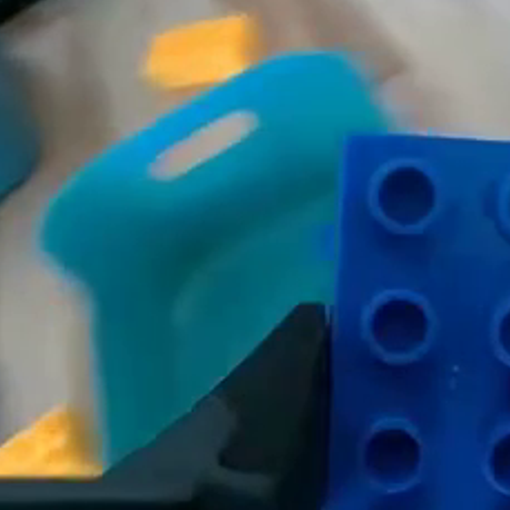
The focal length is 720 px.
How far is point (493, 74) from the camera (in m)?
0.342
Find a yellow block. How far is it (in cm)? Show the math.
Position in the image: (203, 52)
Edges: (146, 64), (260, 43)
Apparent span = sqrt((260 - 146)**2 + (64 - 43)**2) = 116 px
Real span ~ 7.1 cm
Distance from the camera = focal length * real span / apparent span = 720 * 7.1 / 116 = 44.1 cm
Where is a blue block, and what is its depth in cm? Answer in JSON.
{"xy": [459, 208], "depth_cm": 8.8}
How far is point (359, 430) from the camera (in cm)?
8.8
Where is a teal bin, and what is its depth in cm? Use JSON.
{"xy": [188, 230], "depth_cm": 32.4}
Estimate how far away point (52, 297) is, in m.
0.380
